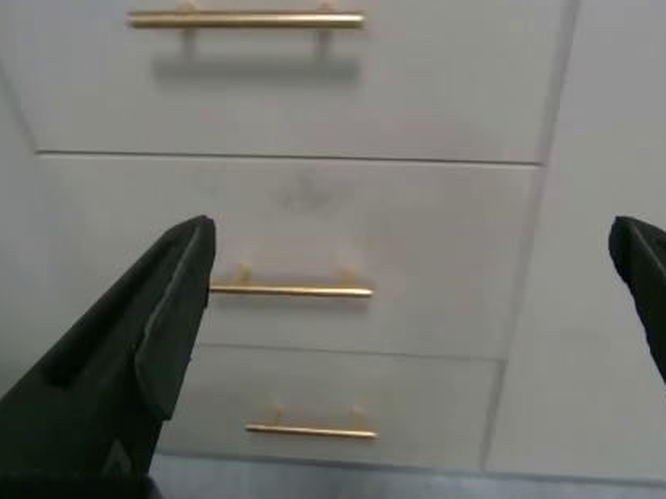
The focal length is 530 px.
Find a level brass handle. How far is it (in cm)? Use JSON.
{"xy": [185, 18], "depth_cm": 35.3}
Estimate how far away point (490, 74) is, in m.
0.390
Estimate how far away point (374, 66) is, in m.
0.389
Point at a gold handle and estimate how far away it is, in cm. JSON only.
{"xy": [278, 429], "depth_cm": 68.1}
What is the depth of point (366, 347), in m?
0.604
